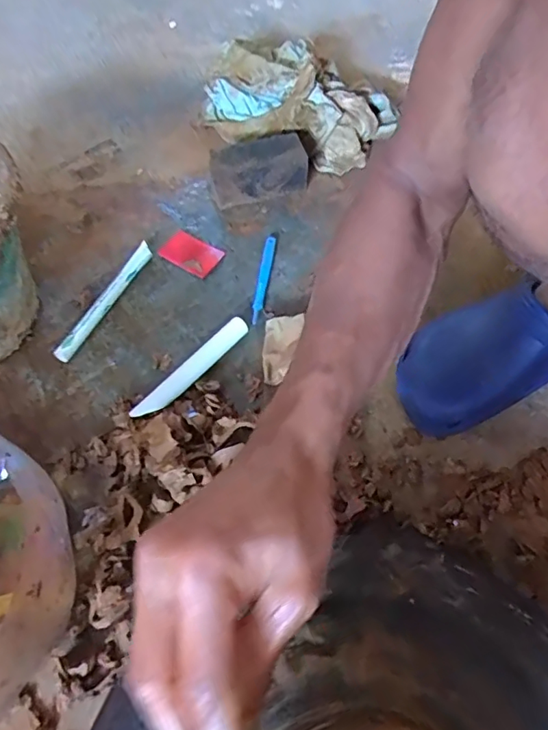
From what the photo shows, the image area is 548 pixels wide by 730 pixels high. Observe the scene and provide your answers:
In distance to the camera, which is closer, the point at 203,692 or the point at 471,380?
the point at 203,692

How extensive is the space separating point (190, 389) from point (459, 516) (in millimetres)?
279

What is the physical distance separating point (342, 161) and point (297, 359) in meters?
0.461

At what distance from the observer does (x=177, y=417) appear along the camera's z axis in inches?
19.23

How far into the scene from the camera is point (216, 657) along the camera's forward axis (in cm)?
20.1

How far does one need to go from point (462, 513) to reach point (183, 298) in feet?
1.209

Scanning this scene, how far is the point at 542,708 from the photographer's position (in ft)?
1.001

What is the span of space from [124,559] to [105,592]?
0.030m

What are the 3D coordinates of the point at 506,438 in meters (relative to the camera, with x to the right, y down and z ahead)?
(0.223, 0.070, 0.492)

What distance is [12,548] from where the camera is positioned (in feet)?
1.441

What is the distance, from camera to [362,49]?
83.2 centimetres

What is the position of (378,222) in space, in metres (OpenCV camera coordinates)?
(0.068, -0.093, 0.336)

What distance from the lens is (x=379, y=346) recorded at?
0.314 m

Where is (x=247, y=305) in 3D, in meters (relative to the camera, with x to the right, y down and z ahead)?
(-0.030, -0.069, 0.589)

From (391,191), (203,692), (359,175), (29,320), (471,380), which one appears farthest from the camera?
(359,175)

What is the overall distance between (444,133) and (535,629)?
31.1 cm

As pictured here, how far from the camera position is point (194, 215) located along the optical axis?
0.657 metres

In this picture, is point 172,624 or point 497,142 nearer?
point 497,142

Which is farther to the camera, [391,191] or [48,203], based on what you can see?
[48,203]

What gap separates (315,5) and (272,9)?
0.072 m

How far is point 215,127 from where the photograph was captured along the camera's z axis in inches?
27.87

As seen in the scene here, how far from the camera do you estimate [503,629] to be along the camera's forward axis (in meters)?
0.329

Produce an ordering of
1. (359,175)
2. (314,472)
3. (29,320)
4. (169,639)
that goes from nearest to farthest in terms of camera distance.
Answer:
1. (169,639)
2. (314,472)
3. (29,320)
4. (359,175)
